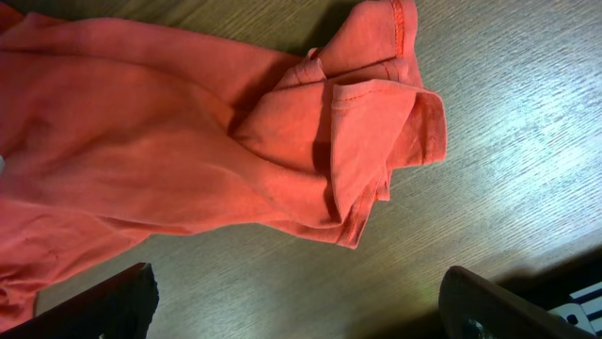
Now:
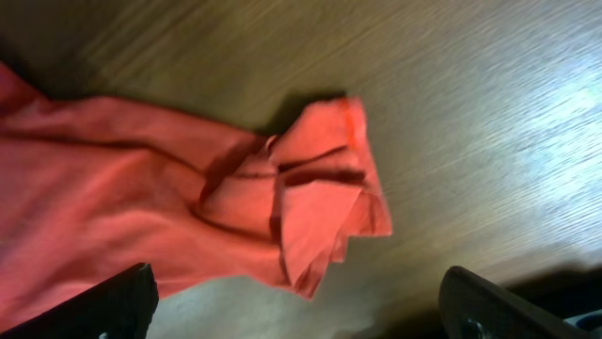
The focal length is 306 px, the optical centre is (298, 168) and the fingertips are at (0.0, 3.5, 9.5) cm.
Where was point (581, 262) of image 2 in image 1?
[529, 267]
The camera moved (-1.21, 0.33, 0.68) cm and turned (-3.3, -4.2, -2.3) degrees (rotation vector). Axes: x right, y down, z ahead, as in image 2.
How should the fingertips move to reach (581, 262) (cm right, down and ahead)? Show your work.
Match in image 1: (529, 267)
Lens distortion: small
Corrected for the turn = (529, 267) rotated by (3.3, 4.2, 2.3) degrees = (557, 263)
Disparity in x = 557 - 581 = -24 px
Pixels from centre = 557 - 298 = 259 px
Depth = (focal length * move right - pixels from centre * move ahead) / disparity = (306 * (-1.21) - 259 * 0.68) / (-24) = (-370.26 - 176.12) / (-24) = -546.38 / (-24) = 22.8 cm
Right of the camera ~ 21.4 cm
Down from the camera ~ 7.1 cm
Offset = (right, down, depth) - fingertips = (21.4, 7.1, 22.8) - (0.0, 3.5, 9.5) = (21.4, 3.6, 13.3) cm
Between the fingers? no
